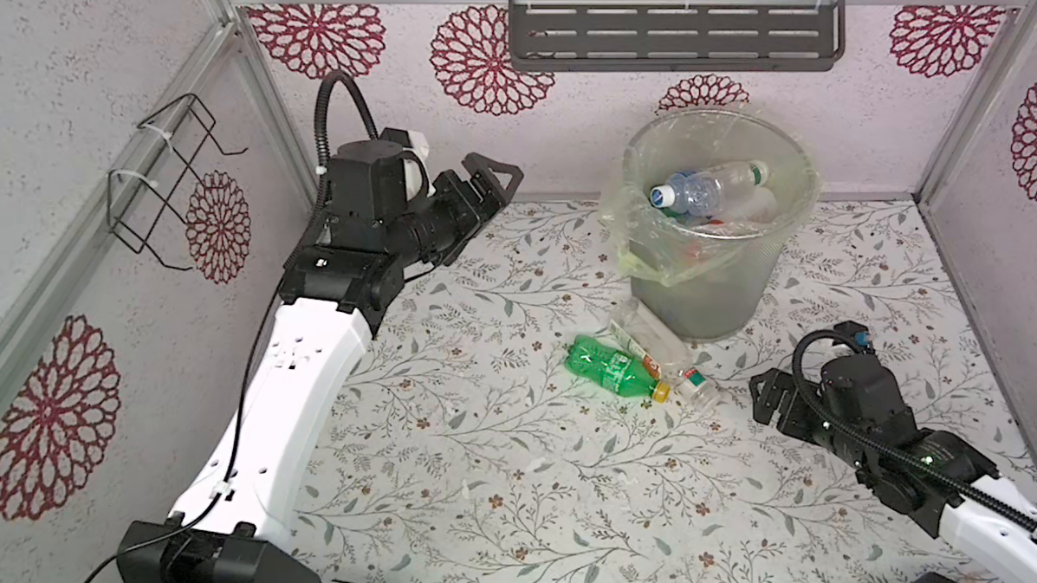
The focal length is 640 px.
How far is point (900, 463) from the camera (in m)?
0.57
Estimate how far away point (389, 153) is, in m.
0.56
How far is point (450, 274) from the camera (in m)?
1.12
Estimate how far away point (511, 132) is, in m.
1.18
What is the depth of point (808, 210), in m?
0.85
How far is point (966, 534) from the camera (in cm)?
53.2
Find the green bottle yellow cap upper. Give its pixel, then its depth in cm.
(625, 373), 93.1 cm
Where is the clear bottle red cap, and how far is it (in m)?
(751, 207), 0.937 m
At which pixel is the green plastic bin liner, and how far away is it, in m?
(653, 242), 0.858 m
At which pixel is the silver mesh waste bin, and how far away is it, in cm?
(716, 280), 95.6 cm
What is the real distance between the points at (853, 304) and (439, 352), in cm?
68.9
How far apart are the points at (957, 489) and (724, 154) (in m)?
0.59
